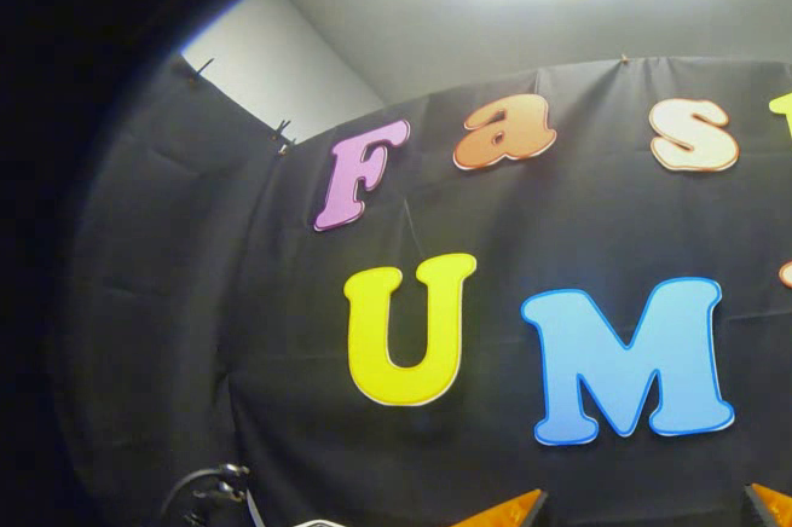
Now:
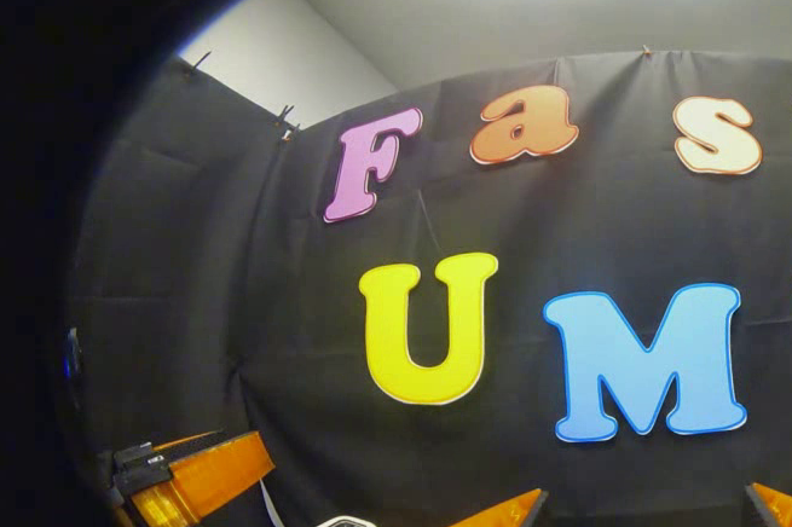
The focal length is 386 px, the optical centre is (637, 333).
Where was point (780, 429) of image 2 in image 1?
[772, 428]
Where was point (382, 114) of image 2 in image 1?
[372, 126]
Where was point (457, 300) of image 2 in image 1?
[436, 300]
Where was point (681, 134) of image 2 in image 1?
[657, 135]
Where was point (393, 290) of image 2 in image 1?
[376, 293]
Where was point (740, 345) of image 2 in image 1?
[723, 340]
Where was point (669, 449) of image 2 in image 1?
[653, 451]
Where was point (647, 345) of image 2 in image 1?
[627, 342]
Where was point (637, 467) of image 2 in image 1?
[620, 470]
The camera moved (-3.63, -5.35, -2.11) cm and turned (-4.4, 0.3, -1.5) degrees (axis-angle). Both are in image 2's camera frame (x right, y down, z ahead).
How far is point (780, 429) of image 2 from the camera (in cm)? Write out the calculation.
In image 1: (772, 428)
Lens distortion: too large to triangulate
Depth ≈ 62.1 cm
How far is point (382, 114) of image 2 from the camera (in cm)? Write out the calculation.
In image 1: (372, 126)
Lens distortion: too large to triangulate
Depth ≈ 63.7 cm
